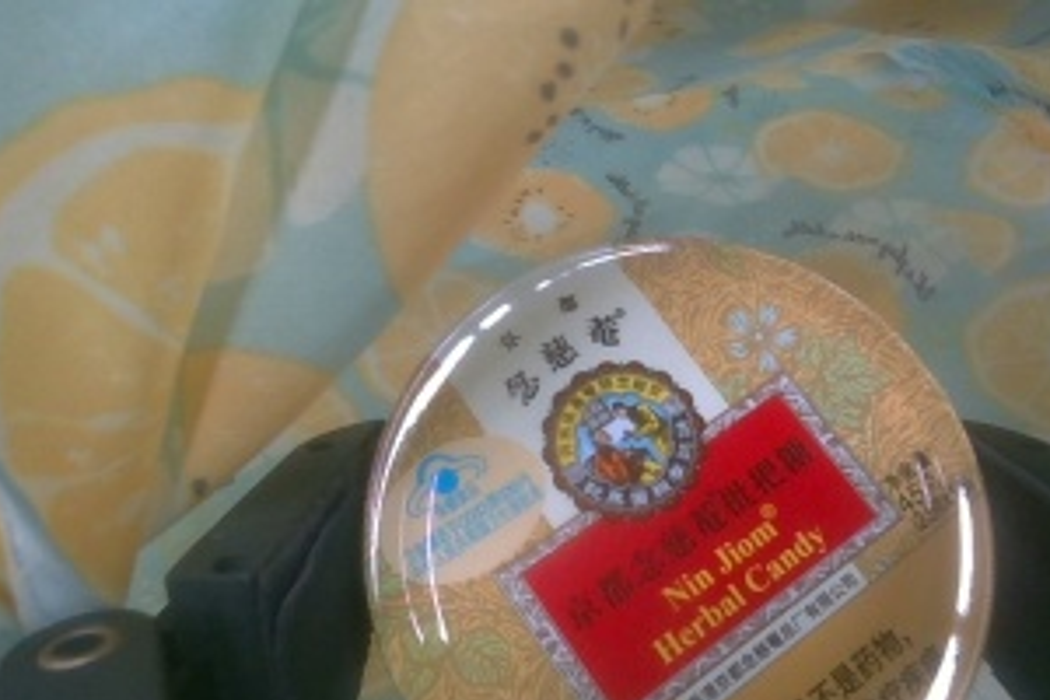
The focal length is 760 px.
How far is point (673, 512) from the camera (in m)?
0.072
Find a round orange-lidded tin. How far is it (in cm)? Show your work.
Position in the image: (680, 551)
Edge pixels: (372, 539), (988, 539)
Size in pixels = 988 - 372 = 616 px
Physical size: about 5.8 cm
Depth = focal length * physical size / size in pixels = 760 * 5.8 / 616 = 7.2 cm
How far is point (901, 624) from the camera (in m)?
0.071
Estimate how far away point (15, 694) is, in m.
0.054
